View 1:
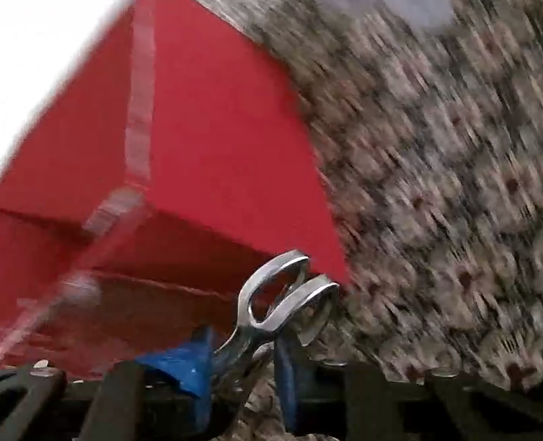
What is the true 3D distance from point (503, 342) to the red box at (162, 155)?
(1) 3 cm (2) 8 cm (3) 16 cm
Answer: (3)
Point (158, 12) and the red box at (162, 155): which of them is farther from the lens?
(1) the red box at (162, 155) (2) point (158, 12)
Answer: (2)
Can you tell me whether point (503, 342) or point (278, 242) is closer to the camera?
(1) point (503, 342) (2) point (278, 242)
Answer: (1)
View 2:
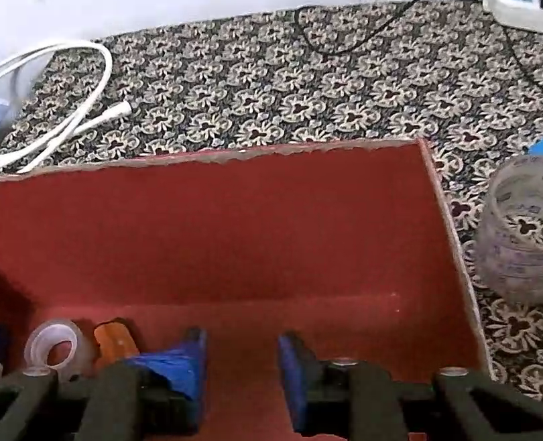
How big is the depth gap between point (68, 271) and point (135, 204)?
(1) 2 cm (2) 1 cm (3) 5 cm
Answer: (3)
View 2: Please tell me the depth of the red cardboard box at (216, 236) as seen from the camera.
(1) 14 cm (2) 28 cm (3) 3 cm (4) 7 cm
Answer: (2)
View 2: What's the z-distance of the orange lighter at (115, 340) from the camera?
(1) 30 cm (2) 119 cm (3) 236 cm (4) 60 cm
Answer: (1)
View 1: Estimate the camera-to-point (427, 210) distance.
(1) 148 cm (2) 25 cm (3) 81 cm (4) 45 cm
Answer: (2)
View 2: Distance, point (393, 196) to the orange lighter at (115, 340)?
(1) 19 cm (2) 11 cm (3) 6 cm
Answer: (1)
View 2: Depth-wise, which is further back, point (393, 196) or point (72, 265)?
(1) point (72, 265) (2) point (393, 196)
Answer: (1)
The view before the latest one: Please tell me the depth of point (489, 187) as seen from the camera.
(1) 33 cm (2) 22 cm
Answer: (2)
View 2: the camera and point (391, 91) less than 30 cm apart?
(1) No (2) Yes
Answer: (1)
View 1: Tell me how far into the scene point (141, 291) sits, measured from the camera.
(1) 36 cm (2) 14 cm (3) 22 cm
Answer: (3)
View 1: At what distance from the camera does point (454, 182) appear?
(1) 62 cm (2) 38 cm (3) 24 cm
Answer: (3)
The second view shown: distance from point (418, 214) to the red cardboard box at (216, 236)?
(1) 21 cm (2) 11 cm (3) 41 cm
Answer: (2)
